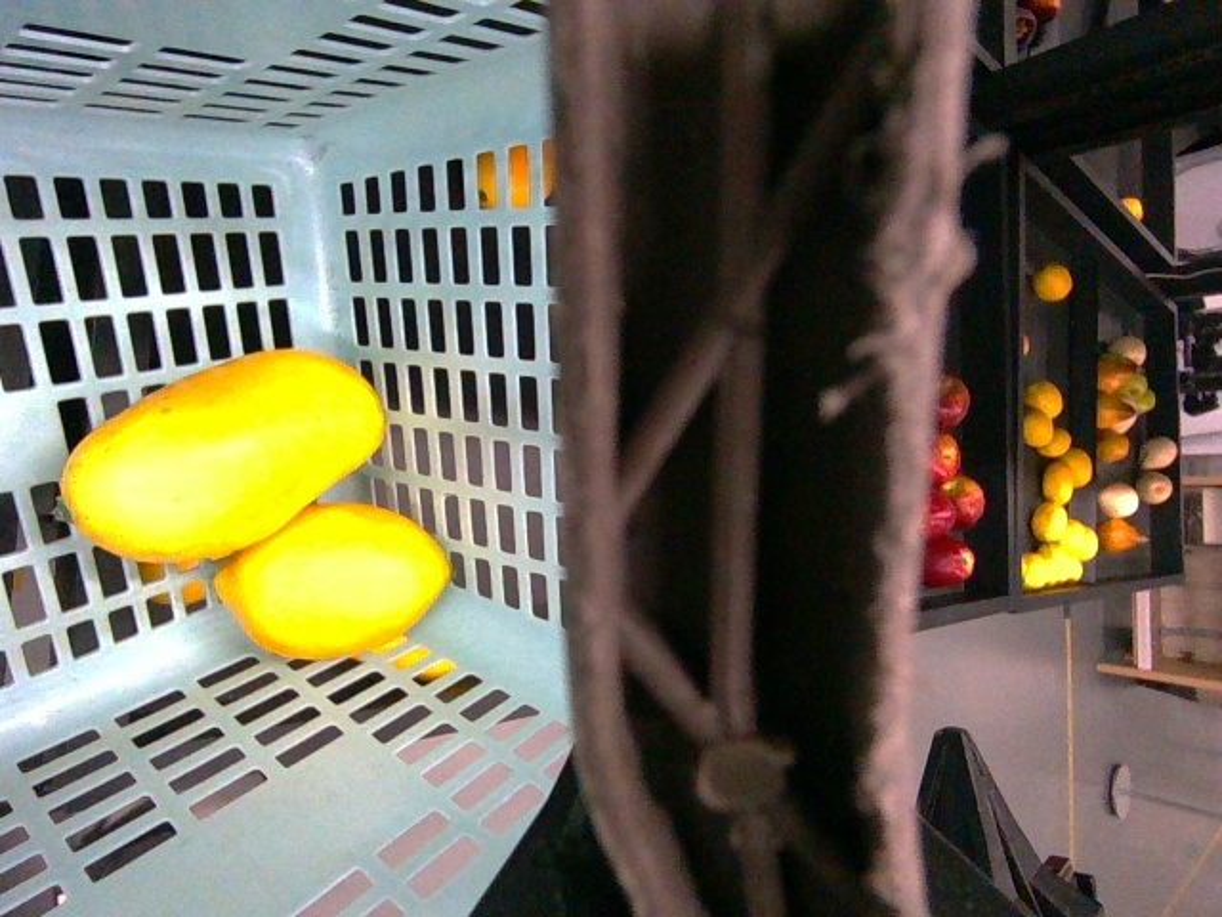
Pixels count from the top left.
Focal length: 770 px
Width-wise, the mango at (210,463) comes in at 2.4 in.
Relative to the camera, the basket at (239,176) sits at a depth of 11.5 in.
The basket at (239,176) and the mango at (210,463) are 4.7 in apart.
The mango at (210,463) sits 9.8 in from the camera.
